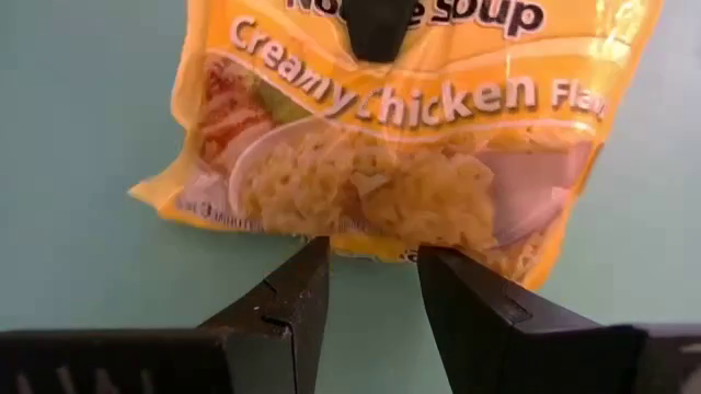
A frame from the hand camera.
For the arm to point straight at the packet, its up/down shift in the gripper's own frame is 35mm up.
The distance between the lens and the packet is 95mm.
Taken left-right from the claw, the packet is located 11mm to the right.
